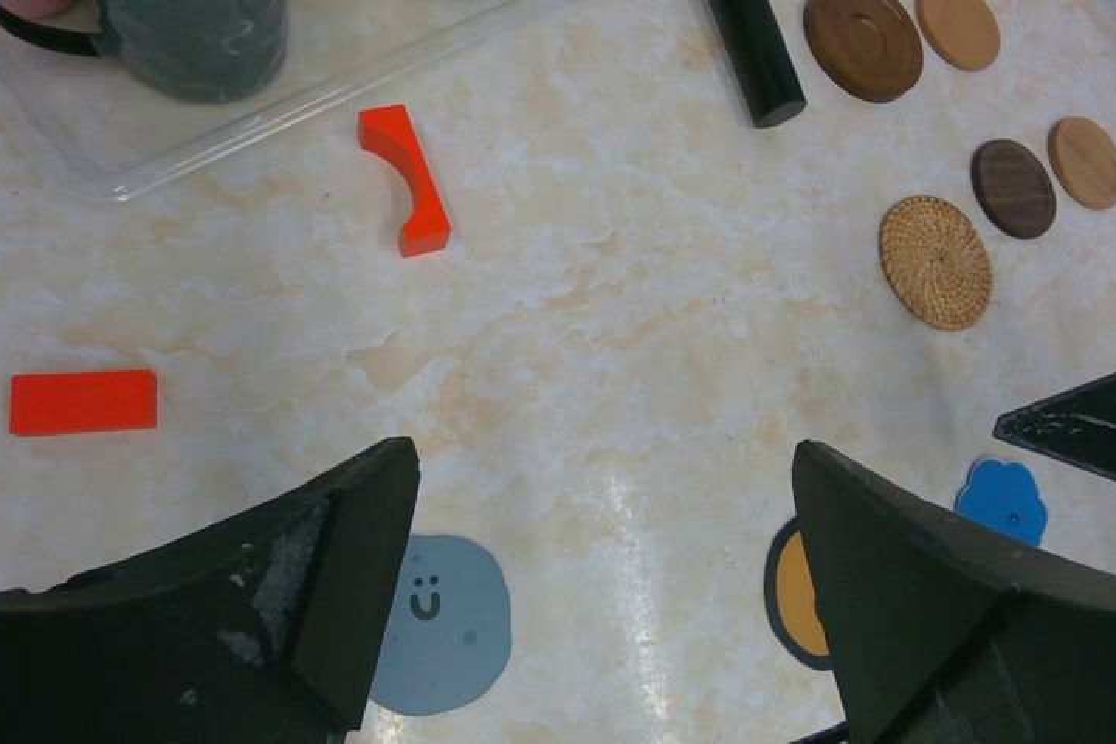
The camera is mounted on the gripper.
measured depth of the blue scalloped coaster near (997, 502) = 47.3 centimetres
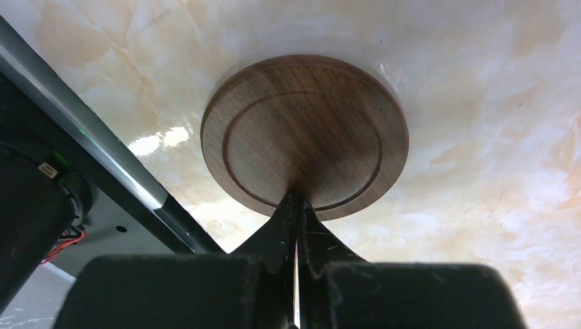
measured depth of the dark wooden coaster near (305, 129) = 12.1 centimetres
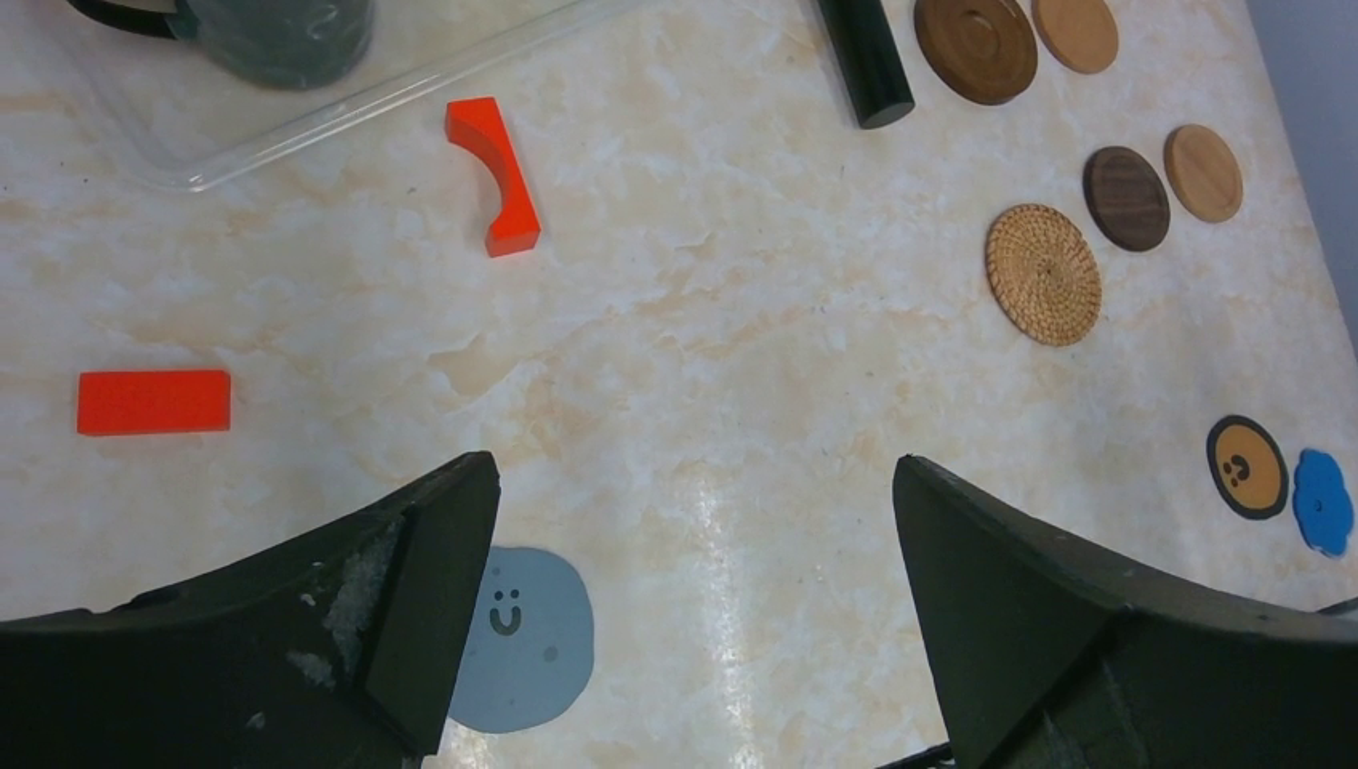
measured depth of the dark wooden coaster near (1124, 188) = 55.0 centimetres
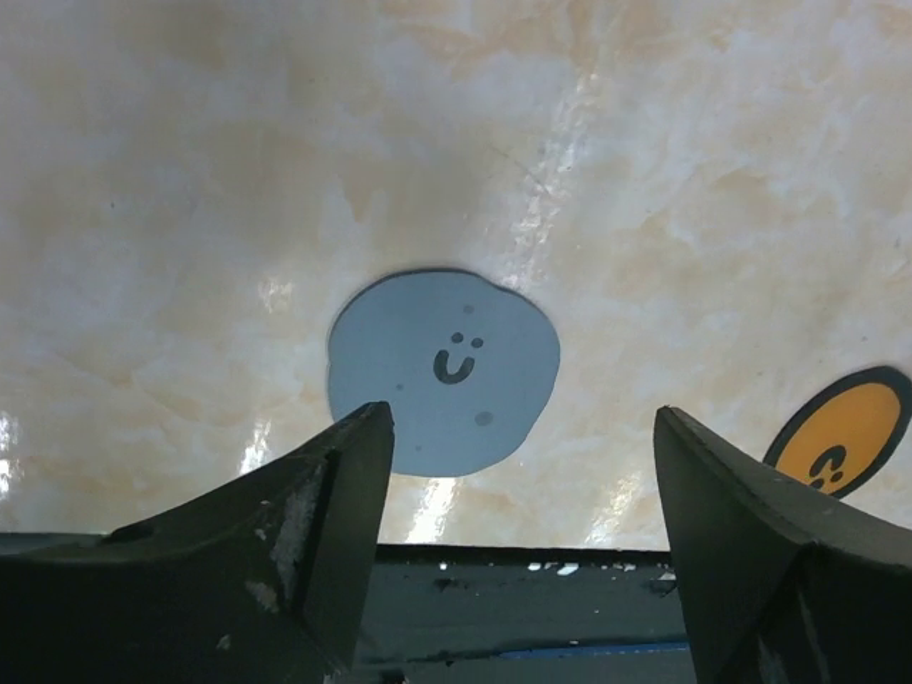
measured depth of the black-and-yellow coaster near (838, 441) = 30.4 centimetres
